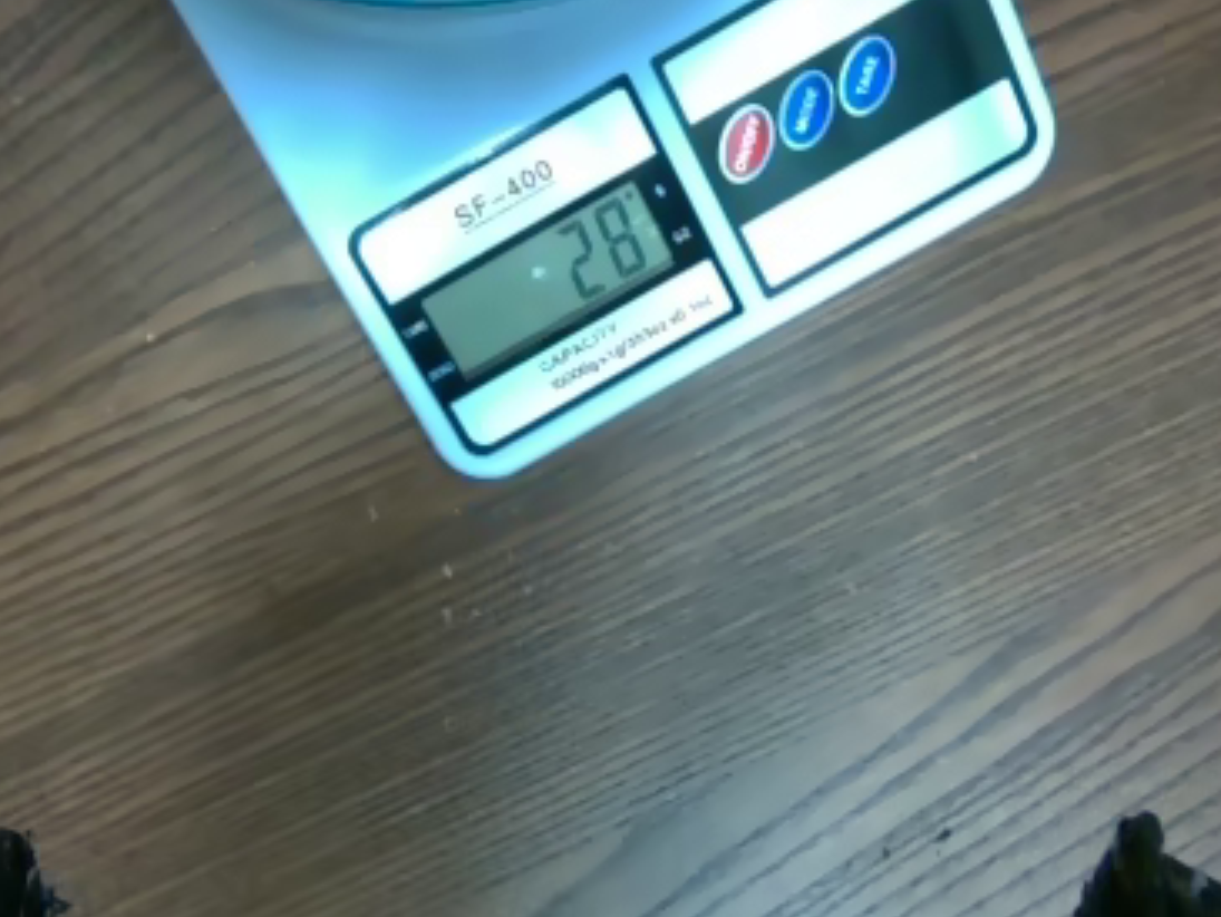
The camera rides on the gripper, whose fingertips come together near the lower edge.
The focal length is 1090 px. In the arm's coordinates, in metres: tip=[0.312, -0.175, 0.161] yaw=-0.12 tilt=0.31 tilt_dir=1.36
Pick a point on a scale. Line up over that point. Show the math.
Scale: pixel (600, 169)
Where the gripper would land: (555, 549)
Error right in the image: about 0.009 m
Error up in the image: about 0.085 m
Image right, in the arm's axes = (cos(yaw), sin(yaw)) = (cos(-0.12), sin(-0.12)) = (0.993, -0.120)
Image up, in the arm's axes = (-sin(yaw), cos(yaw)) = (0.120, 0.993)
Move = error right * image right + error up * image up = 0.009 * (0.993, -0.120) + 0.085 * (0.120, 0.993) = (0.019, 0.083) m
Goal = tip + move = (0.312, -0.175) + (0.019, 0.083) = (0.331, -0.092) m
Length of the move = sqrt(0.019^2 + 0.083^2) = 0.085 m
Lined up already (within 0.02 m)? 0.085 >= 0.02, so no
